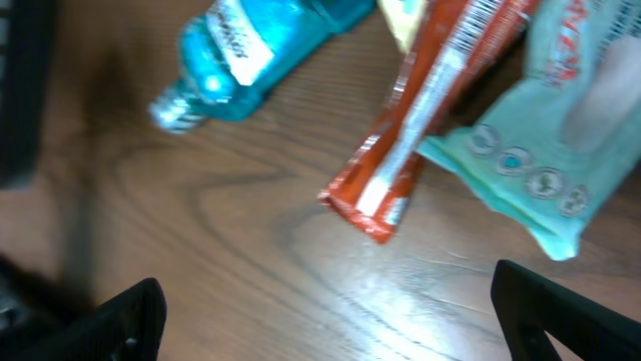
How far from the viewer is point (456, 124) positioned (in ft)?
0.585

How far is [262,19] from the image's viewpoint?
7.55 inches

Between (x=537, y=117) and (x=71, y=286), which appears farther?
(x=71, y=286)

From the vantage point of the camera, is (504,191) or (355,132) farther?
(355,132)

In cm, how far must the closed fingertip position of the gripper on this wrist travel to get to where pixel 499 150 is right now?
9.7

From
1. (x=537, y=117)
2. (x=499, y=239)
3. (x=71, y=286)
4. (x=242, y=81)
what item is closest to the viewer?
(x=537, y=117)

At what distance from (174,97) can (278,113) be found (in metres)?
0.076

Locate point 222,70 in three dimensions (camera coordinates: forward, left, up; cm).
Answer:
(20.3, 5.9, 6.8)

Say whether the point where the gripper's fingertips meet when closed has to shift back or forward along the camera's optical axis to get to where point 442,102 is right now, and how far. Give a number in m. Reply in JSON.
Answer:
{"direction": "forward", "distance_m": 0.053}

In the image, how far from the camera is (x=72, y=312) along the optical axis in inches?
13.89

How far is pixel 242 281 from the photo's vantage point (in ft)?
0.808

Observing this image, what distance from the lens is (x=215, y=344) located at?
259 millimetres

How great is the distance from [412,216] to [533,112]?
8.3 centimetres

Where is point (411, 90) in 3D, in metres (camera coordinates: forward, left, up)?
(0.154, -0.045, 0.042)

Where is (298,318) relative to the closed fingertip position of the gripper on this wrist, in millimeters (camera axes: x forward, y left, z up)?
(129, 13, -61)

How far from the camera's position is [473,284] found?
0.175m

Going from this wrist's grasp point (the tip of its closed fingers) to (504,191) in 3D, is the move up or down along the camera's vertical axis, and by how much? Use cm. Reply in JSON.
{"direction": "up", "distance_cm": 3.0}

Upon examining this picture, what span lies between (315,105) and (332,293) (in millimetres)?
124

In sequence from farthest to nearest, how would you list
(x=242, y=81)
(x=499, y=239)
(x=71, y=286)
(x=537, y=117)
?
(x=71, y=286)
(x=242, y=81)
(x=499, y=239)
(x=537, y=117)

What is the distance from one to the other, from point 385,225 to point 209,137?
15.7 centimetres

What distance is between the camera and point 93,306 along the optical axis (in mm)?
337

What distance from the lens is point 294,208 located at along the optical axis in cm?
22.5

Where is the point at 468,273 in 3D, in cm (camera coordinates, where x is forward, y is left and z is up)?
(17.6, -8.2, -5.1)

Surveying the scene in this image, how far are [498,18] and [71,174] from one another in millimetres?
415

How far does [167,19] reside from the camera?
0.282 m

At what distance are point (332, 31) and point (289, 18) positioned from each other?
2.7 centimetres

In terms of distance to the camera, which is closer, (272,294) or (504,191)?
(504,191)
